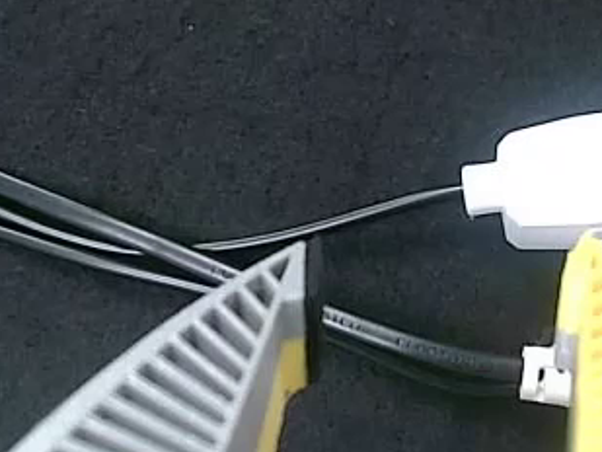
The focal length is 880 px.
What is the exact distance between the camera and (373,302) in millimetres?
187

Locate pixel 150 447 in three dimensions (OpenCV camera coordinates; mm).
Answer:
(-15, 22, 94)

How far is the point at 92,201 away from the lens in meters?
0.20

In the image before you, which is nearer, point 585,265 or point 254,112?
point 585,265

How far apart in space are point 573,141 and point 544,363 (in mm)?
42

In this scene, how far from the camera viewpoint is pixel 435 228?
0.19 meters

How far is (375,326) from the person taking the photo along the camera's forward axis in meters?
0.18

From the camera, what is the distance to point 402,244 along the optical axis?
0.617 feet

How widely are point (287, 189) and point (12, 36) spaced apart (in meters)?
0.07

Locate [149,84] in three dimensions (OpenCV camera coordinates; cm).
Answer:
(-3.4, -3.2, 20.1)

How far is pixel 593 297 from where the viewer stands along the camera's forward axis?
0.11 metres

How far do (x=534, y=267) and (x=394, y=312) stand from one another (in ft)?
0.10

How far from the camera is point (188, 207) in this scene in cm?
19.5

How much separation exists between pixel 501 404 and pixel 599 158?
0.05m

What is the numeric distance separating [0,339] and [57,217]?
28 millimetres

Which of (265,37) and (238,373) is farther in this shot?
(265,37)

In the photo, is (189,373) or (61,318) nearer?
(189,373)

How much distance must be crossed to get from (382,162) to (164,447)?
109 mm

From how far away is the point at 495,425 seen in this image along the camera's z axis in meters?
0.18

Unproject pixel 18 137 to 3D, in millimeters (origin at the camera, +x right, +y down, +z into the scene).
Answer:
(-63, -20, 202)

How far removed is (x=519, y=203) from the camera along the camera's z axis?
0.536ft
